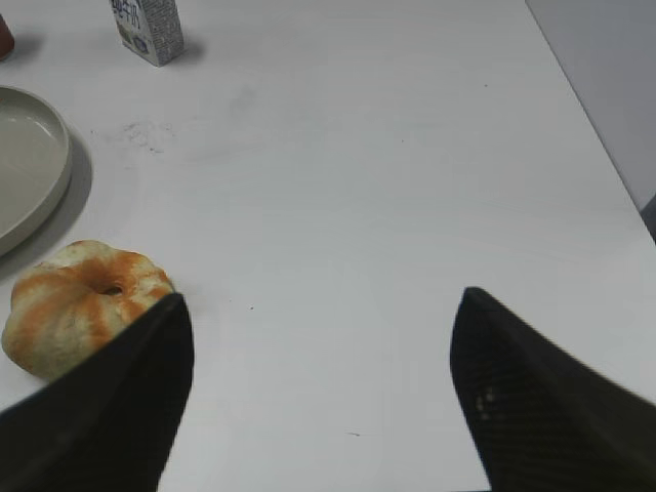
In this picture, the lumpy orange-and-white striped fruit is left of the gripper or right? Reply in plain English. The answer is left.
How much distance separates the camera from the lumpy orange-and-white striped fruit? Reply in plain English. The camera is 32.8 centimetres from the lumpy orange-and-white striped fruit.
